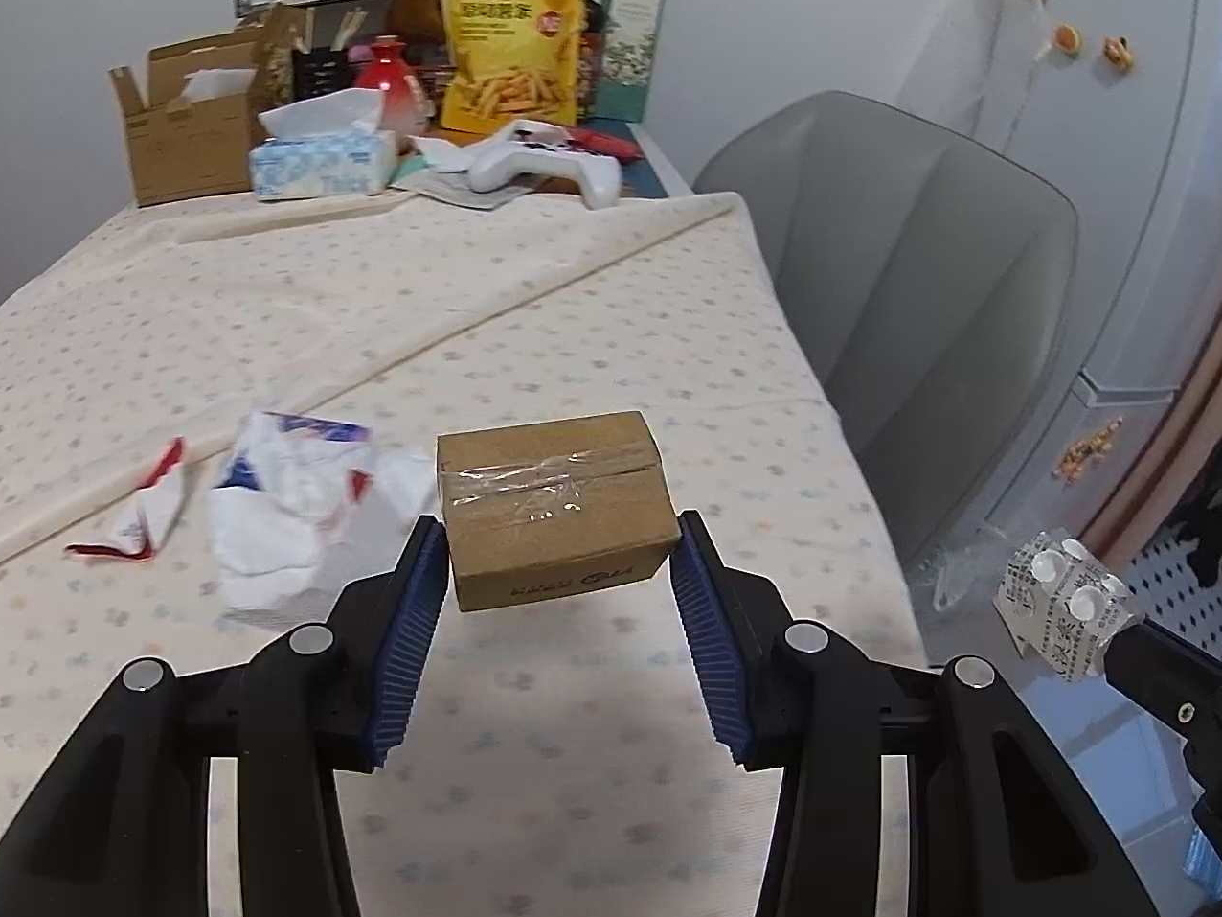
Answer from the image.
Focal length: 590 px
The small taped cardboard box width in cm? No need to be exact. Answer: 4
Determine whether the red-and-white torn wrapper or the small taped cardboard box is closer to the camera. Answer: small taped cardboard box
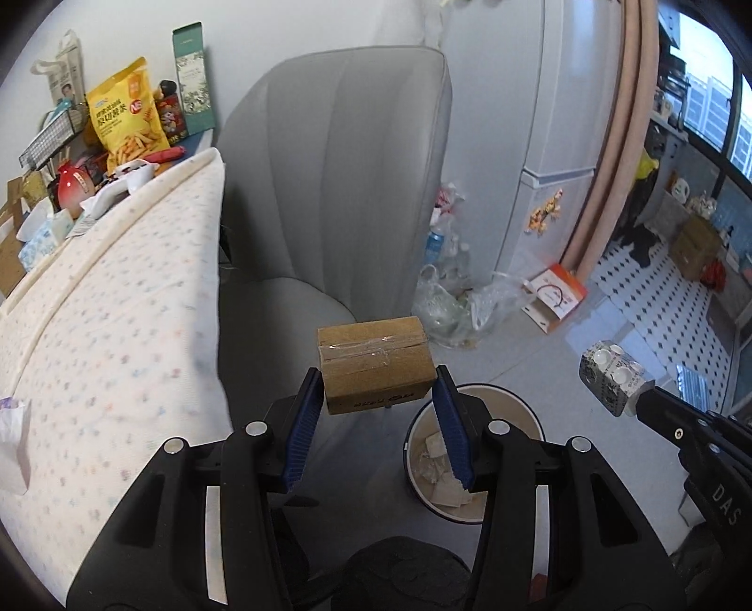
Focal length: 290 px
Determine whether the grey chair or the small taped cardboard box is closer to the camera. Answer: small taped cardboard box
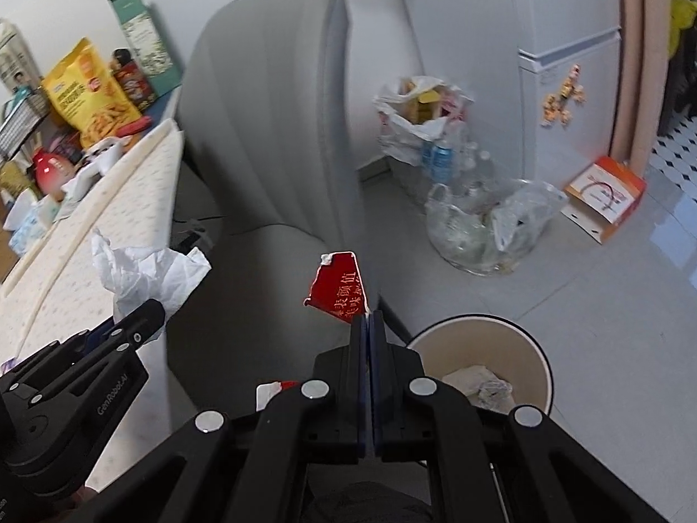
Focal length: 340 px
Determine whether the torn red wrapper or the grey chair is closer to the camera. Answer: torn red wrapper
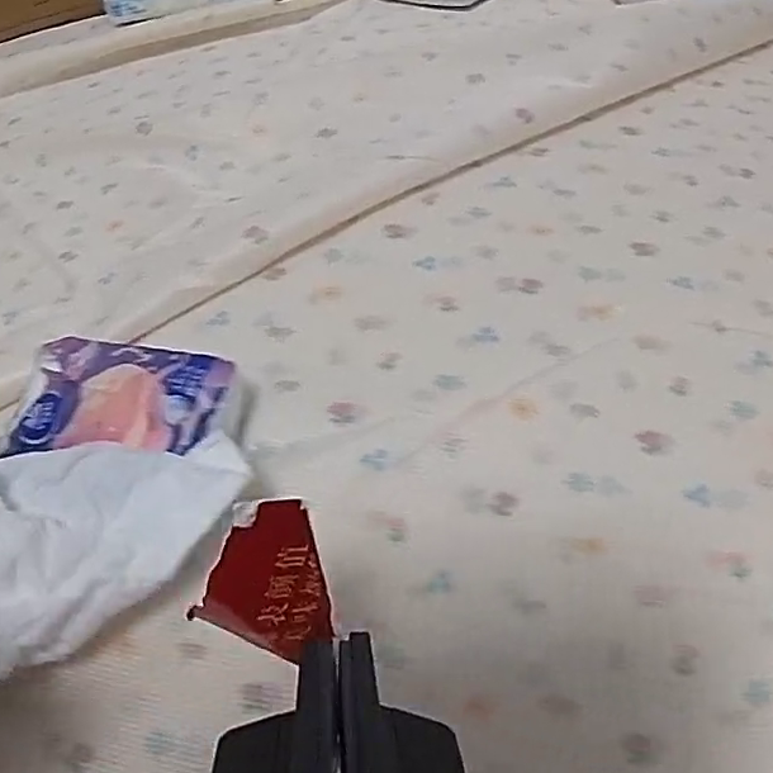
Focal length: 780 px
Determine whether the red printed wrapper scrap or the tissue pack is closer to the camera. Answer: red printed wrapper scrap
